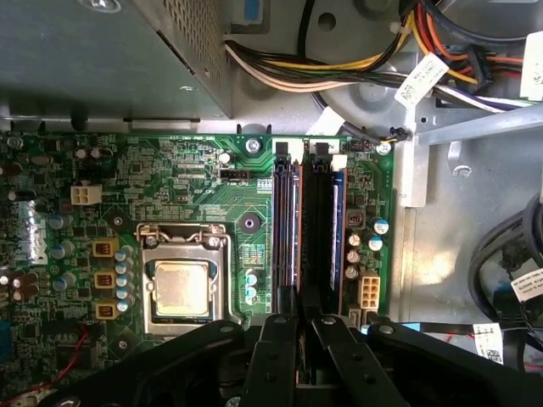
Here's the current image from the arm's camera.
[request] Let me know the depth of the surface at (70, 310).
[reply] 0.197 m
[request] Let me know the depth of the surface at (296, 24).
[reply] 0.187 m
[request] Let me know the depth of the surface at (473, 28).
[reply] 0.149 m
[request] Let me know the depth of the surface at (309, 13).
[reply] 0.186 m
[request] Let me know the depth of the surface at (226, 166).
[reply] 0.187 m
